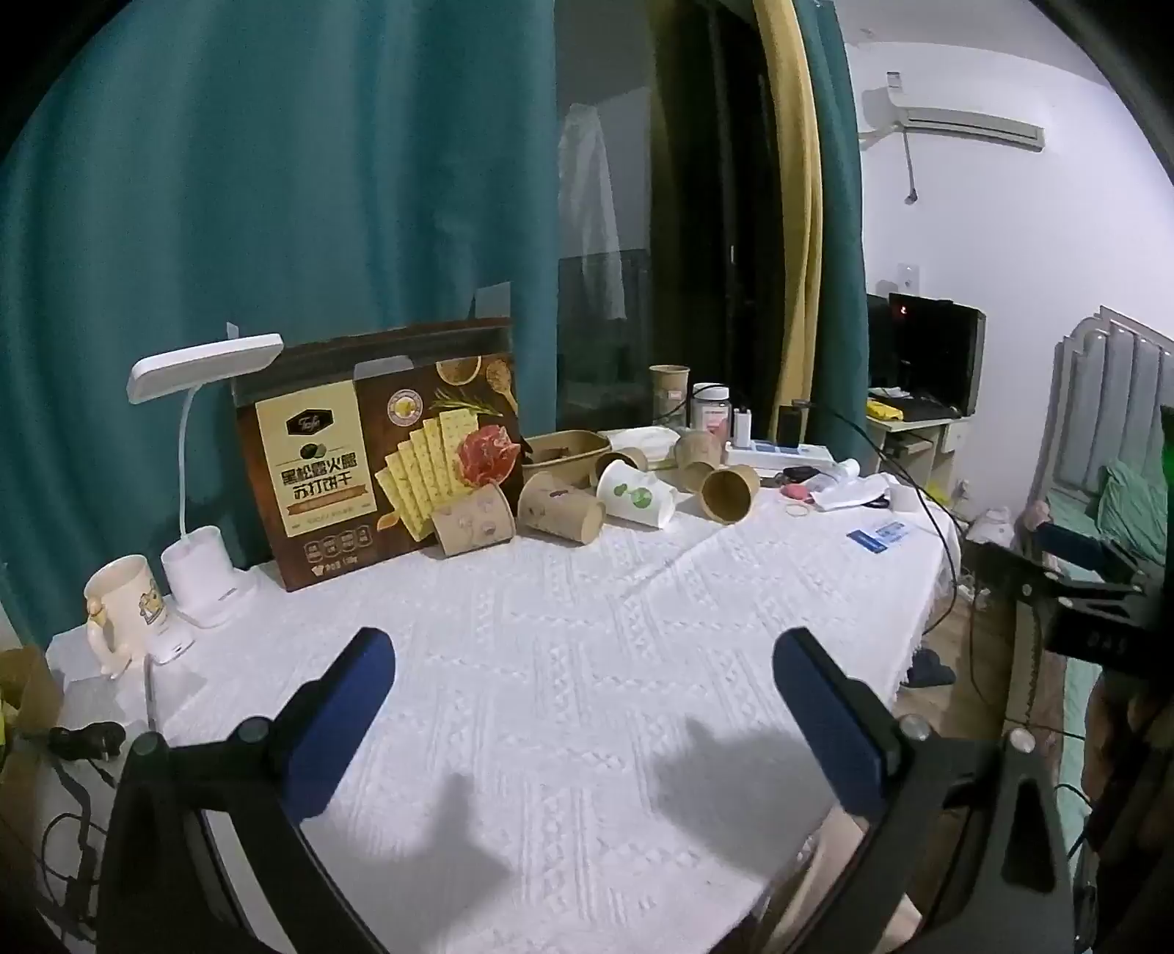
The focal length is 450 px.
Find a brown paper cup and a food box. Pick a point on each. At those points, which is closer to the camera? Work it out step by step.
Brown paper cup: pixel (475, 521), depth ≈ 49.6 cm
Food box: pixel (360, 432), depth ≈ 43.8 cm
Compare the depths: 43.8 < 49.6
Closer: food box
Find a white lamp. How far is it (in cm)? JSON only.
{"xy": [210, 591], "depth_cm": 37.9}
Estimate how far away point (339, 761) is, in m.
0.072
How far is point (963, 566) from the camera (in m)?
1.587
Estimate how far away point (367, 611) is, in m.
0.412
